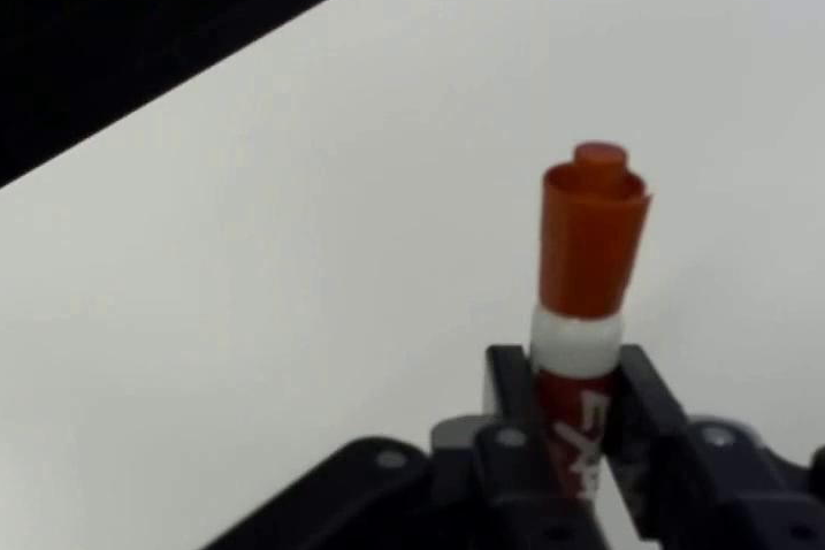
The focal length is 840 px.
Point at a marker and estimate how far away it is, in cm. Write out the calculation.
Location: (593, 214)
Edge pixels: (533, 316), (621, 323)
Size in pixels = √((621 − 533)² + (323 − 316)²) = 88 px
Actual size ≈ 1.6 cm
Distance = focal length × actual size ÷ size in pixels = 840 × 1.6 ÷ 88 = 15.3 cm
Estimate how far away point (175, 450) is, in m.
0.281
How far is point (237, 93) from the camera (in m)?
0.323
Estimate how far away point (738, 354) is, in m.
0.345
